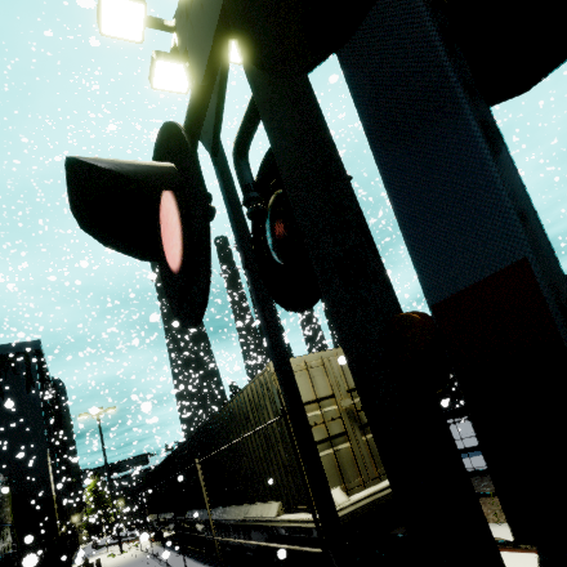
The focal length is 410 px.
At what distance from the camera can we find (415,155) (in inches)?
32.4

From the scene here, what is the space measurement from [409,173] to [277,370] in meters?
4.75

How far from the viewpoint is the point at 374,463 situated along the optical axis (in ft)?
23.8

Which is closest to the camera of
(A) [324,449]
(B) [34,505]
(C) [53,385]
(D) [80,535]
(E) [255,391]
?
(A) [324,449]

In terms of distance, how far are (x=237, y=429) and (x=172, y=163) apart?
8949 millimetres

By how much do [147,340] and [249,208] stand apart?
1439cm

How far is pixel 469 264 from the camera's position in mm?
722

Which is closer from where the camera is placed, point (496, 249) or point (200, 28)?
point (496, 249)

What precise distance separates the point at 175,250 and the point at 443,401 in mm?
5993

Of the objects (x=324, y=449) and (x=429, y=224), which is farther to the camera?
(x=324, y=449)

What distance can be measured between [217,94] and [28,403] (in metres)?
34.2

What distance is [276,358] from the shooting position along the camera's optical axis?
538cm

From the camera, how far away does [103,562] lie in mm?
27049

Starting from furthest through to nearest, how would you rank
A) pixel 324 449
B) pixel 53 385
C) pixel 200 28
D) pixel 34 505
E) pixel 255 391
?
pixel 53 385 > pixel 34 505 > pixel 255 391 > pixel 324 449 > pixel 200 28

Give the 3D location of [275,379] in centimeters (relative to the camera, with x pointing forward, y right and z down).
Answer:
(735, -12, 174)

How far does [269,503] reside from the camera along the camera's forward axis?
811cm

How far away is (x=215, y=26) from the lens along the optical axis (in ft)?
4.32

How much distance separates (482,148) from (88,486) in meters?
74.6

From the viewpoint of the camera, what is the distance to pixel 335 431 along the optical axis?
734 cm

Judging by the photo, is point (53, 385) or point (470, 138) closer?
point (470, 138)

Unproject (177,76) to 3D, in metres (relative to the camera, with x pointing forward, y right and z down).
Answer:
(8.46, -1.94, -3.87)

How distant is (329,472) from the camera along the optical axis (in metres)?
6.93

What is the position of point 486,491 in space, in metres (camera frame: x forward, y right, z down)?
(9.37, 5.06, 5.19)
